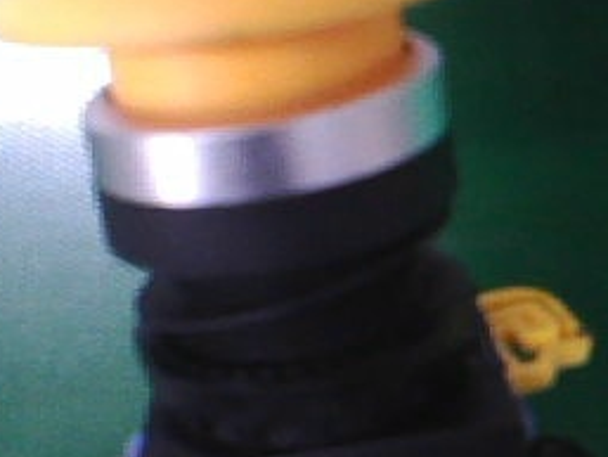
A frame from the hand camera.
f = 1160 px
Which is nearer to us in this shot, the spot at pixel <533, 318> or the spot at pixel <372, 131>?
The spot at pixel <372, 131>

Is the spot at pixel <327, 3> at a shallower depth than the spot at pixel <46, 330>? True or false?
True

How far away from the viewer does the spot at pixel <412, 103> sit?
3.5 in

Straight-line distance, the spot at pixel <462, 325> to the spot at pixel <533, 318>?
1.2 in

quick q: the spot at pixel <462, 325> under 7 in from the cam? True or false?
True

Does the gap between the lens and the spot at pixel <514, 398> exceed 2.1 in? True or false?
True

